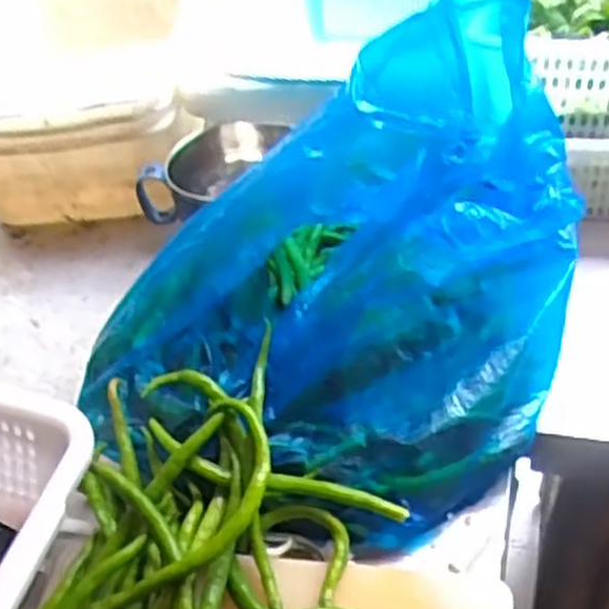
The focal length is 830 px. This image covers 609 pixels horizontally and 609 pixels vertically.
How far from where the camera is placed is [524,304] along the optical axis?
0.70 metres

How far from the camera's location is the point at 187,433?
2.120 feet

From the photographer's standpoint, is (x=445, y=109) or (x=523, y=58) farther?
(x=523, y=58)

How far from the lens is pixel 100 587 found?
0.57 meters

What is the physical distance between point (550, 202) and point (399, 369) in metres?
0.18

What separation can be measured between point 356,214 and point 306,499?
248 millimetres

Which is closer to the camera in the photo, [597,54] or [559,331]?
[559,331]

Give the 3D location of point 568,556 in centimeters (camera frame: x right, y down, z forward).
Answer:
(32.2, 30.7, 97.0)

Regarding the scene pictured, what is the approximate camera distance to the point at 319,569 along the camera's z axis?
1.957ft

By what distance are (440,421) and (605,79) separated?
39.4 cm

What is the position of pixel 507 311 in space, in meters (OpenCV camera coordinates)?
(0.171, 0.007, 0.699)

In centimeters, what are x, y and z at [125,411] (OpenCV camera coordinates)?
(-14.6, 8.9, 67.9)

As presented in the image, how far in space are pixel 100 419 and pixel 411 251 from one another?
11.18 inches

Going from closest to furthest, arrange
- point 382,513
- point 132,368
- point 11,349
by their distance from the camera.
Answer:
point 382,513 → point 132,368 → point 11,349

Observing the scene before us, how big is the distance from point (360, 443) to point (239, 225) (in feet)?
0.69

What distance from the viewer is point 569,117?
0.85 m

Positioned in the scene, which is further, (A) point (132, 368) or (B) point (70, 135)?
(B) point (70, 135)

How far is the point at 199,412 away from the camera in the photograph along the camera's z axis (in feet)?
2.12

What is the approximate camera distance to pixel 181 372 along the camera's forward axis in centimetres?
66.5

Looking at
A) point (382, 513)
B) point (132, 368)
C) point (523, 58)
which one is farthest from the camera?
point (523, 58)

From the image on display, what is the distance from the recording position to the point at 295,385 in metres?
0.67

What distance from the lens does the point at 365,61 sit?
68.0cm

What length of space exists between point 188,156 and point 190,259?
25.7cm
